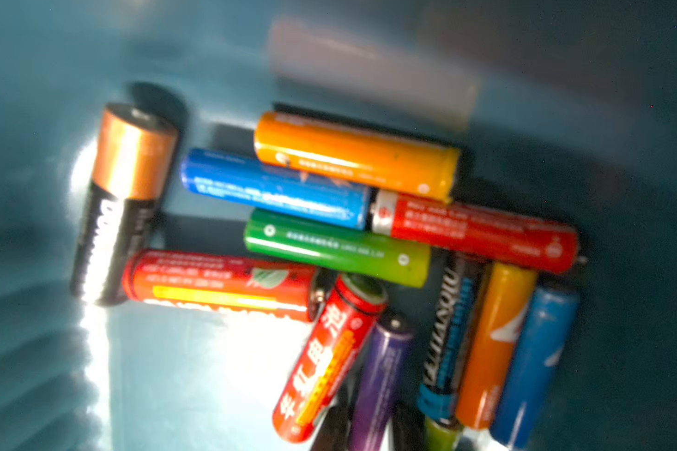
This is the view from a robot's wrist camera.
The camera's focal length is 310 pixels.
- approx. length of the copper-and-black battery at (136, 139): 1.8 inches
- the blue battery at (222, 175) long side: 1.6 inches
